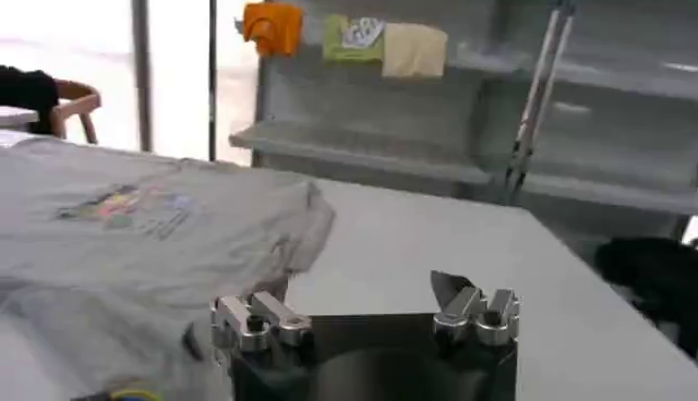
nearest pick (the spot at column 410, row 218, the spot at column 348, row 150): the spot at column 410, row 218
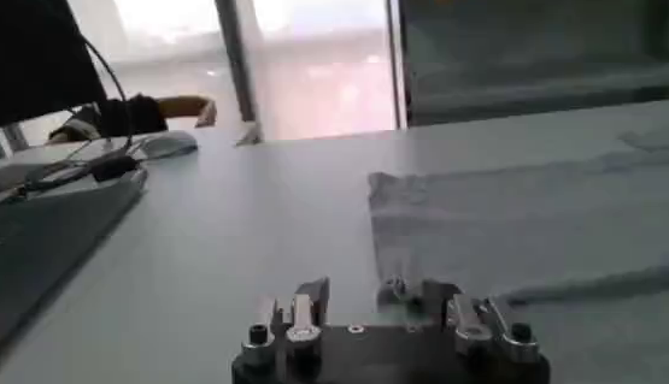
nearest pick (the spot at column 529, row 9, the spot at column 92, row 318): the spot at column 92, row 318
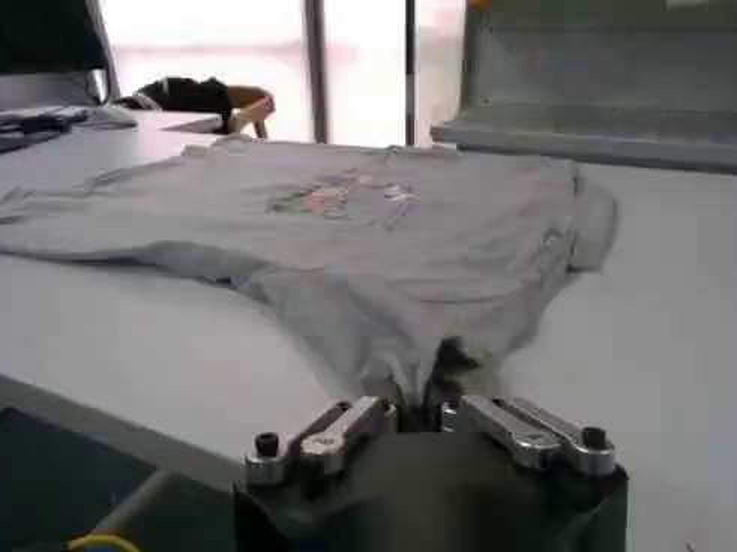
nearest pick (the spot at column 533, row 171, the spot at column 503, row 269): the spot at column 503, row 269
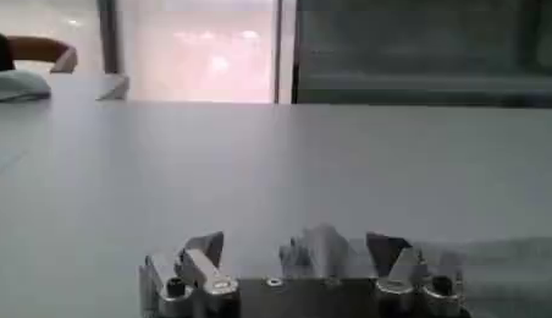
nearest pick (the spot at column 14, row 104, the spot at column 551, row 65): the spot at column 14, row 104
